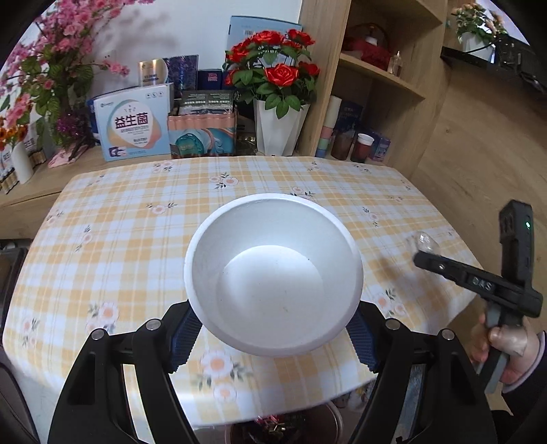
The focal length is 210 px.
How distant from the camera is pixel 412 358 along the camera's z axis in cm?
5.0

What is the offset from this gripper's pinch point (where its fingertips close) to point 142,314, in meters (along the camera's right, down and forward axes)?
(-0.176, 0.085, 0.099)

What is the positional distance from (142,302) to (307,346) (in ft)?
0.88

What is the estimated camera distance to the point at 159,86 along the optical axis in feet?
1.46

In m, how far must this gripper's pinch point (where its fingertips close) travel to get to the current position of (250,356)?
0.16

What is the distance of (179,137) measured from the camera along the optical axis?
51.7 cm

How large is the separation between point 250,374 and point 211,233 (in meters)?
0.20

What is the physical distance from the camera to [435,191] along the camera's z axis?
0.68 m

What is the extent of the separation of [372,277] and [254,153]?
52.2 cm

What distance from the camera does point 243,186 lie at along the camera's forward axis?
472 mm

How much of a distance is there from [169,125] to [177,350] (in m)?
0.59

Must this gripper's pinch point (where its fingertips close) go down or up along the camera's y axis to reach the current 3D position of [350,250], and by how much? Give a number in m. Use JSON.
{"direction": "up", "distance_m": 0.023}

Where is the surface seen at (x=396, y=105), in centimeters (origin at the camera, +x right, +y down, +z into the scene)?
(53.1, -52.2, 67.2)

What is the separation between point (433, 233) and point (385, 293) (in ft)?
1.05

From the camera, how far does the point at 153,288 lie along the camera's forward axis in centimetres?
26.1

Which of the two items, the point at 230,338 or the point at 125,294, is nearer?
the point at 230,338

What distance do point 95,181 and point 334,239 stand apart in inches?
24.47

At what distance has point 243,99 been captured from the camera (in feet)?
1.73

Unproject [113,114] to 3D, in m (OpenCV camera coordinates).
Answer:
(-0.497, -0.354, 0.446)

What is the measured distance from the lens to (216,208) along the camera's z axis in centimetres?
40.3

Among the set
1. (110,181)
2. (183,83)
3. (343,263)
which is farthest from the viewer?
(183,83)

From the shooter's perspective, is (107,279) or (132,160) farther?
(132,160)

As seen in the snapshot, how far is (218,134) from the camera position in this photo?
53.4 cm

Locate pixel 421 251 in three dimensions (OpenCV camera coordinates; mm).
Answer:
(172, 29, 197)

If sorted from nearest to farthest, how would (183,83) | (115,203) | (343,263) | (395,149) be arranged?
(343,263)
(115,203)
(183,83)
(395,149)

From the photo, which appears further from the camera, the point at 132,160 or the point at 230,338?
the point at 132,160

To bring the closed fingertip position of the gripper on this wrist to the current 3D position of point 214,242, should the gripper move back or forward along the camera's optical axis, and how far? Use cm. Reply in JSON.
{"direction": "back", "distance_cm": 2.3}
